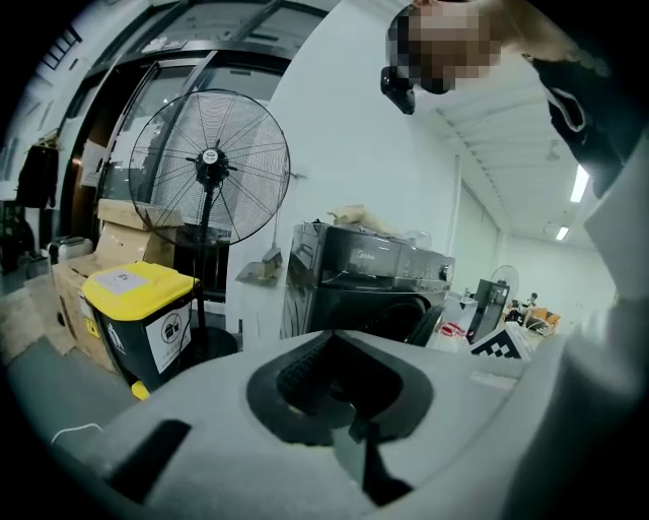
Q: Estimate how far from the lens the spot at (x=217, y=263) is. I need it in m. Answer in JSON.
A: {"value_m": 0.973}
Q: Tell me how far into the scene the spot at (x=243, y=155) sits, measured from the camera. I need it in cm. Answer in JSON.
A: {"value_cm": 78.7}
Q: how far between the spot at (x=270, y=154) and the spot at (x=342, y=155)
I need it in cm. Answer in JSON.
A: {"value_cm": 52.2}
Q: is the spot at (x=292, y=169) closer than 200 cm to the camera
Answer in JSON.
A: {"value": true}
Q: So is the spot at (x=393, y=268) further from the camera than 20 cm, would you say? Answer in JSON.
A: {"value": true}
